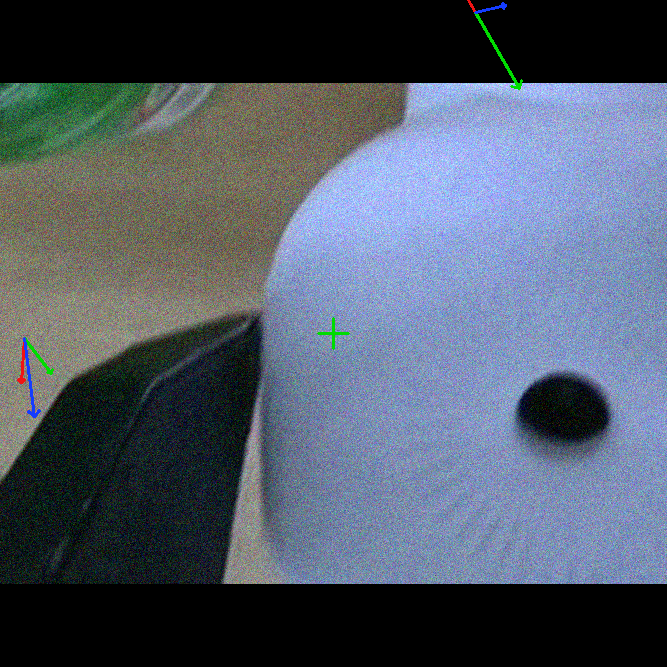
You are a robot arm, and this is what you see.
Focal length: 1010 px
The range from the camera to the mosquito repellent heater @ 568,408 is 8.8 cm.
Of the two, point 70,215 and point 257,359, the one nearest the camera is point 257,359.
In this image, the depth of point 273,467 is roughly 9.6 cm.
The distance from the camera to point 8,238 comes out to 14.5 cm.
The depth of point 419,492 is 9.0 cm.
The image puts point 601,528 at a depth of 8.7 cm.
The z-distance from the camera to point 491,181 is 8.3 cm.
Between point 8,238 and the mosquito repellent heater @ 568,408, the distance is 8.9 cm.
